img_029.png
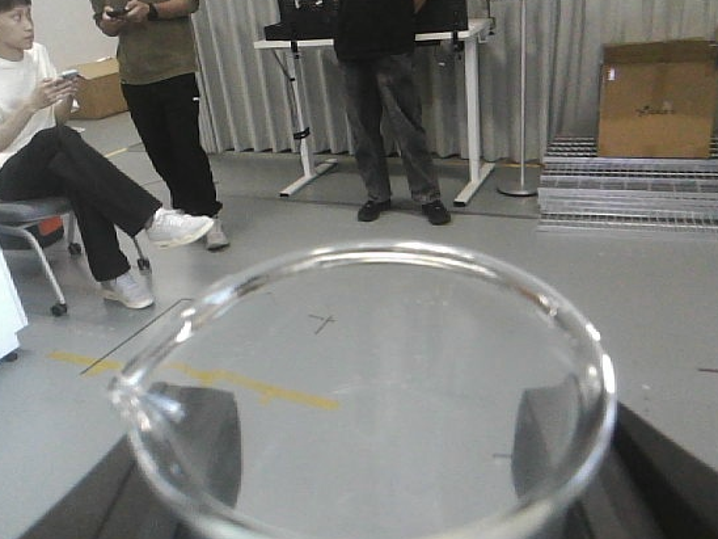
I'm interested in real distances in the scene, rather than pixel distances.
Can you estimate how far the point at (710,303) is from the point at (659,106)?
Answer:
109 cm.
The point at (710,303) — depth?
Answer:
218 cm.
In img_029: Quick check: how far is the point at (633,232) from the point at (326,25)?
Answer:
175 cm.
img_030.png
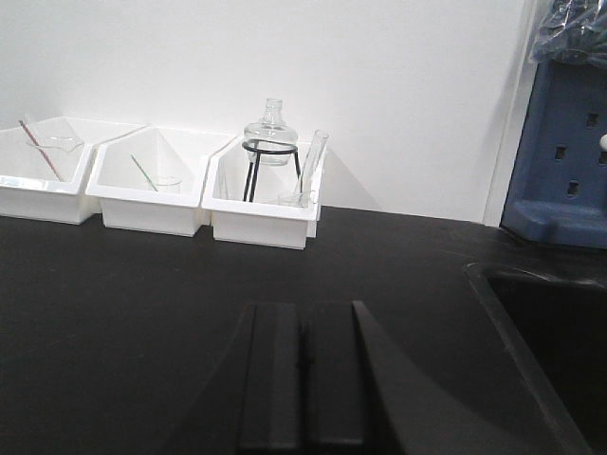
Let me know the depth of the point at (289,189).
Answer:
76 cm.
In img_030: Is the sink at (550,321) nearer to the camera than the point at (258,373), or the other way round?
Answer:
The point at (258,373).
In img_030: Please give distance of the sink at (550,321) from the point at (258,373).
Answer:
55 cm.
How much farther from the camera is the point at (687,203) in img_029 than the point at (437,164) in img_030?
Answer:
195 cm.
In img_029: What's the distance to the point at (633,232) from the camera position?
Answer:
275 cm.
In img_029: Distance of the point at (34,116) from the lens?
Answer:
260 cm.
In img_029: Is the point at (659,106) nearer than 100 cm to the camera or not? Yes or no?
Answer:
No.
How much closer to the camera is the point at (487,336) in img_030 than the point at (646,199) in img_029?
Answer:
232 cm.
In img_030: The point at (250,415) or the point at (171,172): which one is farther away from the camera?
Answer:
The point at (171,172).
